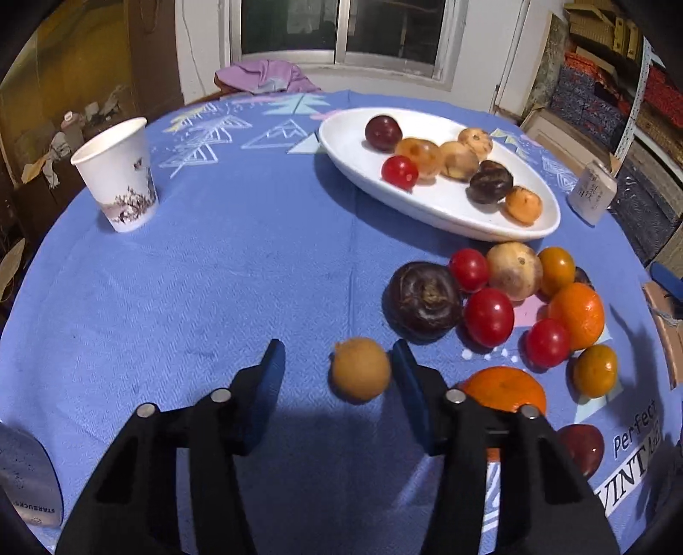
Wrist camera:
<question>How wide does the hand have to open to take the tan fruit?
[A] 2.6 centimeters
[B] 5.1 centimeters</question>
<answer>[A] 2.6 centimeters</answer>
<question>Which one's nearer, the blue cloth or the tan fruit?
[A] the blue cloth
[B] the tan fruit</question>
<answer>[B] the tan fruit</answer>
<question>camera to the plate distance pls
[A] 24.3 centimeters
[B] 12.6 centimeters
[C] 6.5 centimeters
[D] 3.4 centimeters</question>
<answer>[A] 24.3 centimeters</answer>
